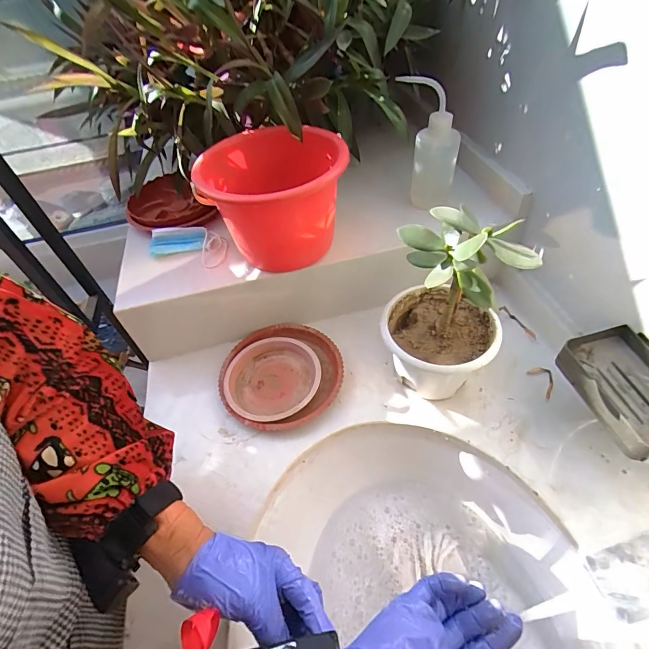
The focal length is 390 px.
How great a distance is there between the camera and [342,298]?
0.63 m

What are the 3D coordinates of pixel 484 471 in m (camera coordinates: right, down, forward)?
(0.200, 0.183, 0.481)

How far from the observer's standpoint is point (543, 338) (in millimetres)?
550

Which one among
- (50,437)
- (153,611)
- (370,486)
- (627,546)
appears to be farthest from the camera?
(370,486)

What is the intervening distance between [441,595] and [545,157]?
2.054 feet

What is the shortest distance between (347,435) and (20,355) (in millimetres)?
365

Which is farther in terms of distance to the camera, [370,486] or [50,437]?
[370,486]

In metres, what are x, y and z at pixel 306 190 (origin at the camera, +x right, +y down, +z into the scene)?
(-0.020, -0.149, 0.426)

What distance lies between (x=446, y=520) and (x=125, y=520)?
40.2cm

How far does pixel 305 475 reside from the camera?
0.50m

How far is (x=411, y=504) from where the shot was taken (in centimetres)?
53.8

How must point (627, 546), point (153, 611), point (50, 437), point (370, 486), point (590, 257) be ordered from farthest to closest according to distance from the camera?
point (370, 486) > point (590, 257) > point (153, 611) > point (50, 437) > point (627, 546)

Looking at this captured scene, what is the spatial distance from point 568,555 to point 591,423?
0.15 metres

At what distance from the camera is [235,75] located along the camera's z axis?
1.784 feet

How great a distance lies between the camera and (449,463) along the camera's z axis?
52.9 cm

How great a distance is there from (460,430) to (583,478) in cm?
13.7

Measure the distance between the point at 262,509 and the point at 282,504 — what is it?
34 millimetres

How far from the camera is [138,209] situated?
61.0 centimetres

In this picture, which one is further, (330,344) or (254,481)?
(330,344)

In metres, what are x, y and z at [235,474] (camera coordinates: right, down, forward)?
(-0.109, 0.185, 0.473)

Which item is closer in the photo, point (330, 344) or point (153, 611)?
point (153, 611)

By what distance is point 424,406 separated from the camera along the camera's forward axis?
511 millimetres

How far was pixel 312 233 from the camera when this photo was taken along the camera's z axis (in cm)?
49.0
